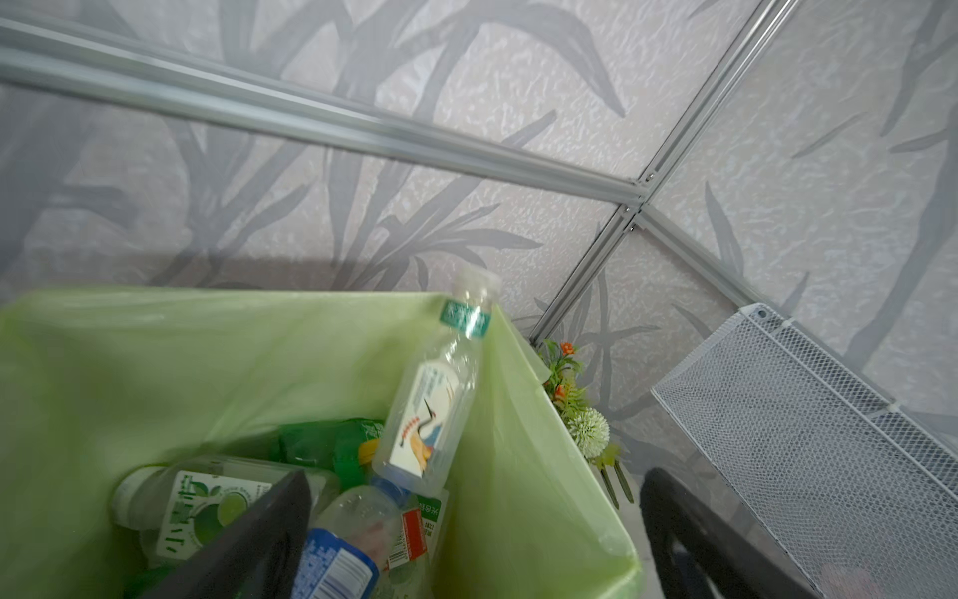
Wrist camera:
After going 70 mm forward, am I still short of the bin at <200, 385>? Return JSON.
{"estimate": true}
The bin at <200, 385>: left or right of the hand? Return JSON.
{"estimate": "left"}
